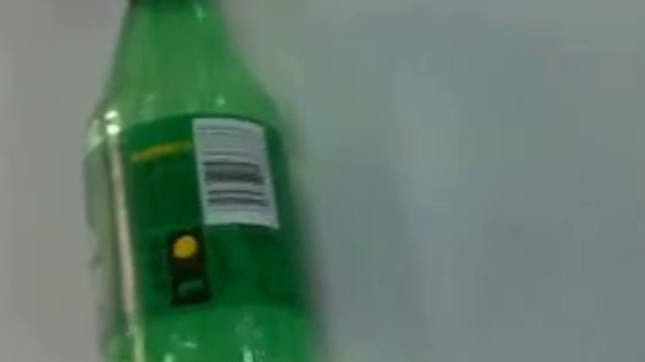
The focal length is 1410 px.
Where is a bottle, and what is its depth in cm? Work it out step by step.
Location: (200, 261)
Opposite edges: (93, 266), (301, 248)
Span in the image = √((301 − 93)² + (266 − 248)²) = 209 px
True span ≈ 5.8 cm
Depth = focal length × true span / span in the image = 1410 × 5.8 / 209 = 39.1 cm
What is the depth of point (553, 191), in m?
0.448
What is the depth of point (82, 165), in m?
0.465
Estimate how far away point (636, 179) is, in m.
0.447
